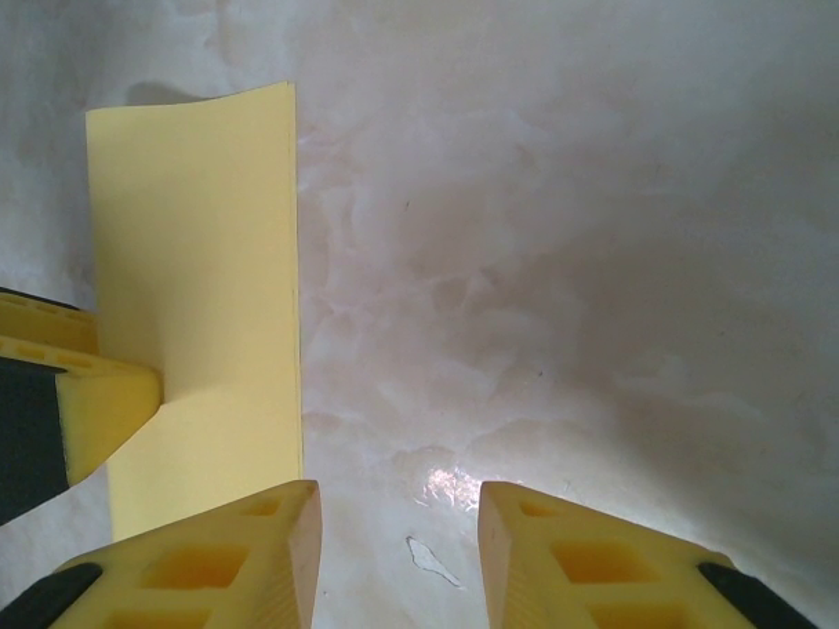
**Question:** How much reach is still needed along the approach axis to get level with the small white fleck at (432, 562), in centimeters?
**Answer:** 2.4

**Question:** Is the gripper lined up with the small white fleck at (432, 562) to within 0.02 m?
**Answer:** no

